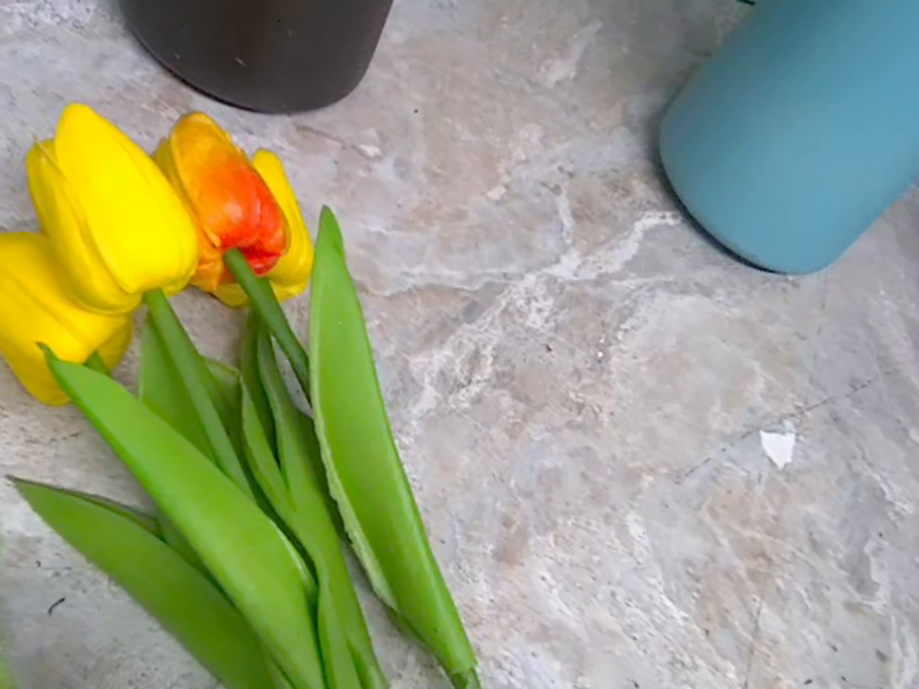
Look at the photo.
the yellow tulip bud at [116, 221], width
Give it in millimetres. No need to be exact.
31
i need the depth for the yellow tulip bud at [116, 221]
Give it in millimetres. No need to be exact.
219
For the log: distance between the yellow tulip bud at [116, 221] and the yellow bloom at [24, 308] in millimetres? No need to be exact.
36
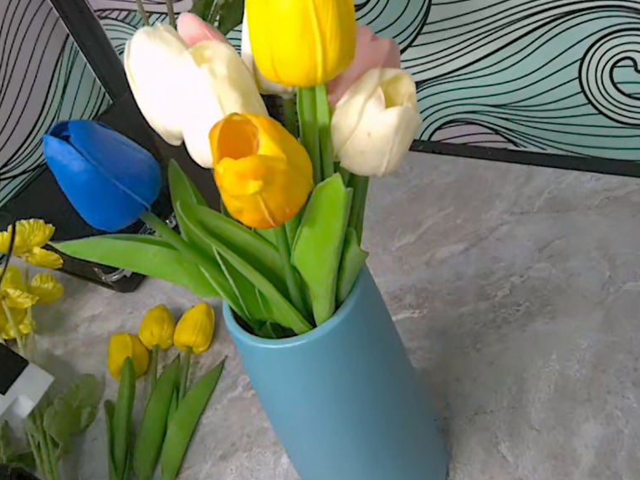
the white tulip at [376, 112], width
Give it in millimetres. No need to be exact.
31
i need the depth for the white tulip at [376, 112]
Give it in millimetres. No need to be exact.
195
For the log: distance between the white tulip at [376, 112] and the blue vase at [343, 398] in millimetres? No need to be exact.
150
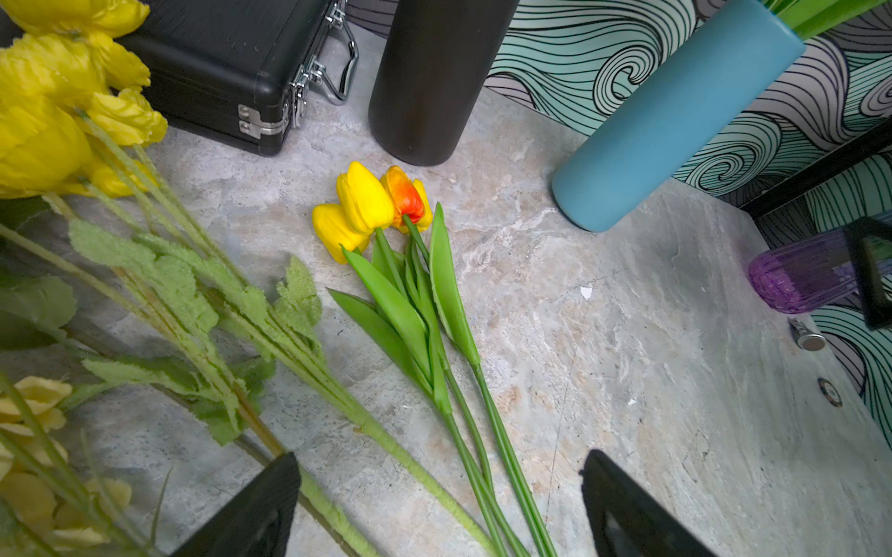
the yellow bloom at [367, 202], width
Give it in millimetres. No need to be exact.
31
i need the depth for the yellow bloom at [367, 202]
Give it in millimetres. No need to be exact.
211
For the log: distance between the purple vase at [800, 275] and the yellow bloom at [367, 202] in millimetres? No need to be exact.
684
